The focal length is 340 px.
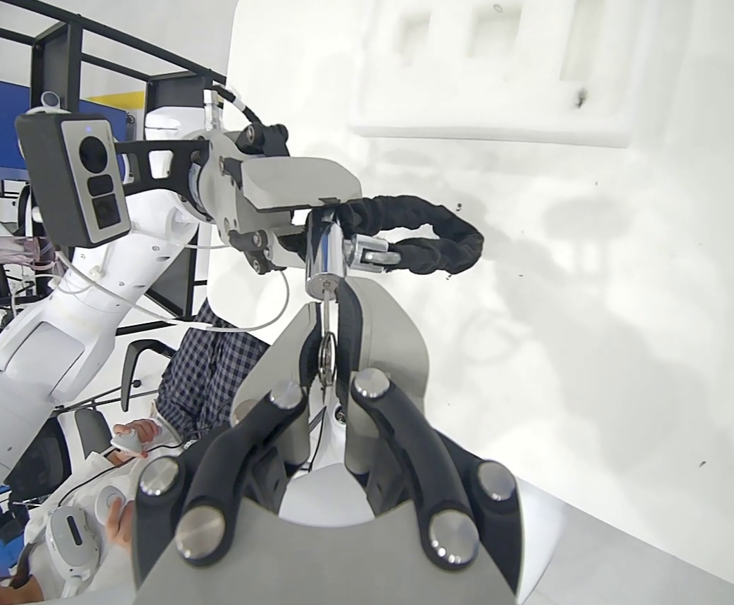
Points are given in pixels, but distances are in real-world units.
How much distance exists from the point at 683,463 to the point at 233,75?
2.652 ft

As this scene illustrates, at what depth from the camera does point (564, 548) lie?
3.222 ft

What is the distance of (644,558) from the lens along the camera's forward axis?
0.871m

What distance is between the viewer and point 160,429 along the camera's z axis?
800mm

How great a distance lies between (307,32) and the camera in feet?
1.507

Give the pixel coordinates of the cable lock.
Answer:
(441, 239)

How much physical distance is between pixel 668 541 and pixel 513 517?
1.493ft

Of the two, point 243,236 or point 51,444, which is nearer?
point 243,236

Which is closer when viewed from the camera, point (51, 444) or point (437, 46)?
point (437, 46)

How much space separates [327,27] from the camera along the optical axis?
44.3 centimetres

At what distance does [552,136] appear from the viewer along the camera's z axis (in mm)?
330

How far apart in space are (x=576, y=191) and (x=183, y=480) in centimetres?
40.7

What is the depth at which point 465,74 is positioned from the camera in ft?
1.161

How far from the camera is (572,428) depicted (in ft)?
1.241

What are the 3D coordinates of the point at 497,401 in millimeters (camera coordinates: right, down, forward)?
(158, 122, 418)

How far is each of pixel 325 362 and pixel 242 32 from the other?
65.2 cm

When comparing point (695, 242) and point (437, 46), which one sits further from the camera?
point (437, 46)

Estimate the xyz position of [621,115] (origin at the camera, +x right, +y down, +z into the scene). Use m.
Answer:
(0.222, -0.163, 0.290)
